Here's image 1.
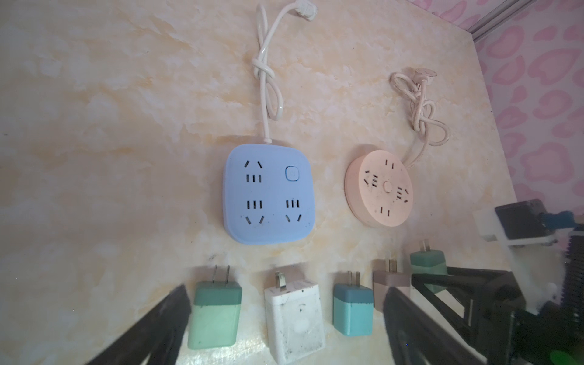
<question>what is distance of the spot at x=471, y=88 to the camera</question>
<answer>49.7 centimetres.</answer>
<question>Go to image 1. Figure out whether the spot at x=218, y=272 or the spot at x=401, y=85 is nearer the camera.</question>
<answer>The spot at x=218, y=272.</answer>
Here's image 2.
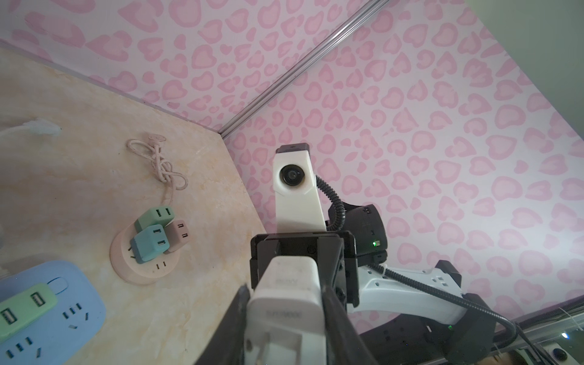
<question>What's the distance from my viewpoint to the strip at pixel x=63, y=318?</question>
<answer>22.3 centimetres.</answer>
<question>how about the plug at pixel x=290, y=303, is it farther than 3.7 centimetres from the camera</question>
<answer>Yes.</answer>
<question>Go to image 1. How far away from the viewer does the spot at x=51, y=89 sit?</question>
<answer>18.4 centimetres.</answer>
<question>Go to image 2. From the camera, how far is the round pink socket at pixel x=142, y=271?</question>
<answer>31.5 centimetres.</answer>
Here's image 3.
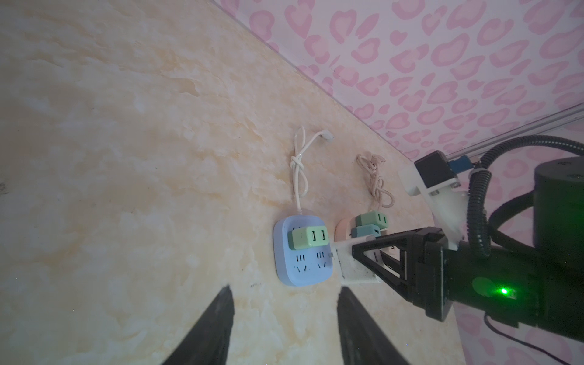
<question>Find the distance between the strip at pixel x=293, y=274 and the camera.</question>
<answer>29.1 centimetres.</answer>
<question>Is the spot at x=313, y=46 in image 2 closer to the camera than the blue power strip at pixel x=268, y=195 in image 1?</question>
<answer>No.</answer>
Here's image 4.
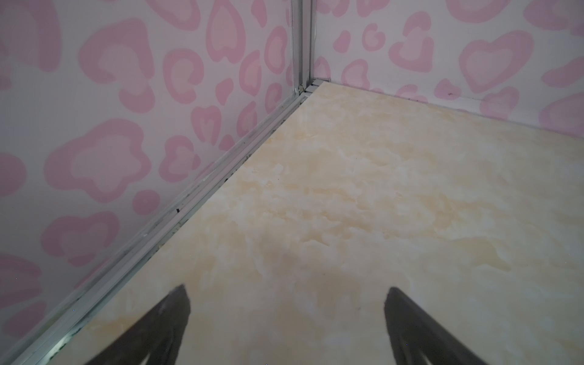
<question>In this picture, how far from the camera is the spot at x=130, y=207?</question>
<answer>25.6 centimetres.</answer>
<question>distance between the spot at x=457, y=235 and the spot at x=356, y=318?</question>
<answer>12.8 centimetres.</answer>
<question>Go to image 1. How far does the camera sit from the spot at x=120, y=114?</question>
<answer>20.1 centimetres.</answer>
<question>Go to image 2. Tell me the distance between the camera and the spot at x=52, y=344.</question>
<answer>20.7 centimetres.</answer>
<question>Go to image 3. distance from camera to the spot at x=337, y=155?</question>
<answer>50.4 centimetres.</answer>
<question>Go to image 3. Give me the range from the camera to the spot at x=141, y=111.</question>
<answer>27.1 centimetres.</answer>
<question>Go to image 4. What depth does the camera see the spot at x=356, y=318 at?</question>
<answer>16.1 centimetres.</answer>
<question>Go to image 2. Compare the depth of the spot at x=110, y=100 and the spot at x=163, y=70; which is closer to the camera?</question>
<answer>The spot at x=110, y=100.</answer>
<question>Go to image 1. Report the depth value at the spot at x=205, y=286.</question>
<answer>18.1 centimetres.</answer>
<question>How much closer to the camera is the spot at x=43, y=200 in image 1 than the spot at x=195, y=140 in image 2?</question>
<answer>50.9 centimetres.</answer>
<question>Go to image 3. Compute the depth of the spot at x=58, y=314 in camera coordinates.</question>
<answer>17.8 centimetres.</answer>
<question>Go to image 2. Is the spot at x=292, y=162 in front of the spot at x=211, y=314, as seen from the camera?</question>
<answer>Yes.</answer>
